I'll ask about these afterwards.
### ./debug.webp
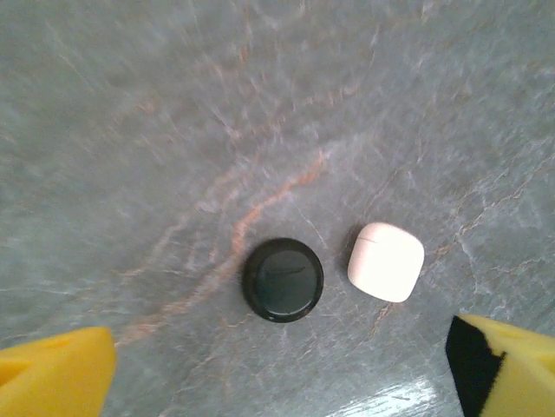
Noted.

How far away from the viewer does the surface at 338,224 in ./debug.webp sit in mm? ~224 mm
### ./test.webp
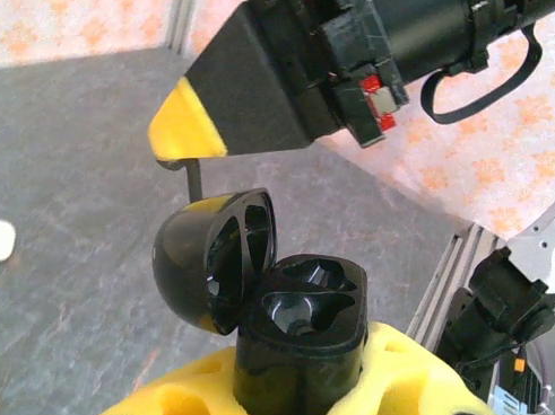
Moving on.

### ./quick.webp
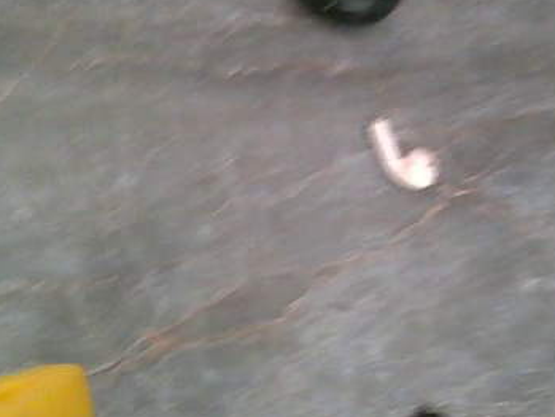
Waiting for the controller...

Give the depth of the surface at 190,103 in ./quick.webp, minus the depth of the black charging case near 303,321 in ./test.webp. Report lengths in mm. 150 mm
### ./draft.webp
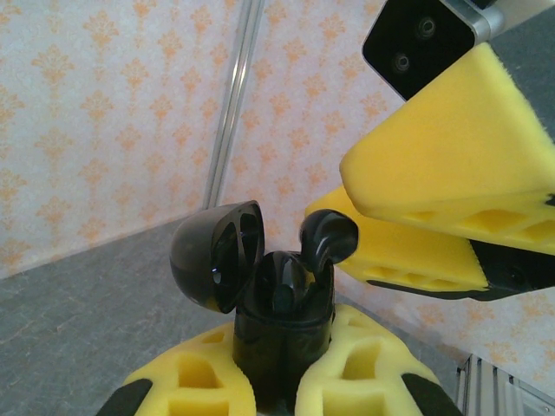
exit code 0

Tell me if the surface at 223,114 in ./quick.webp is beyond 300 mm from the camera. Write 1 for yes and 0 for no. 0
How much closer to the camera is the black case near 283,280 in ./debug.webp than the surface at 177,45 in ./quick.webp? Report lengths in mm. 38 mm
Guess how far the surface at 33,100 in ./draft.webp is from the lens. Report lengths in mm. ~507 mm
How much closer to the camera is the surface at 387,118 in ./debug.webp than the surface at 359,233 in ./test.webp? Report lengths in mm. 425 mm
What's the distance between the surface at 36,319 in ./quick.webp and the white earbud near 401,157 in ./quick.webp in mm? ~144 mm
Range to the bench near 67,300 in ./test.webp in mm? ~422 mm
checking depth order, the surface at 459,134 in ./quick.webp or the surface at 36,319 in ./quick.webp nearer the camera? The surface at 36,319 in ./quick.webp
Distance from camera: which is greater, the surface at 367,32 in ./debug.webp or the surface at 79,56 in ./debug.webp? The surface at 367,32 in ./debug.webp
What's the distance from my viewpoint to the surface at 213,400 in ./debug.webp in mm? ~199 mm
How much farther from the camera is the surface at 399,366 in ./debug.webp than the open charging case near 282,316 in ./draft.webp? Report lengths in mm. 160 mm
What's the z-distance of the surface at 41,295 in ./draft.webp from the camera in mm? ~554 mm
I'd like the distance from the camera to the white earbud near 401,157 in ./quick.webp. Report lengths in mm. ~249 mm
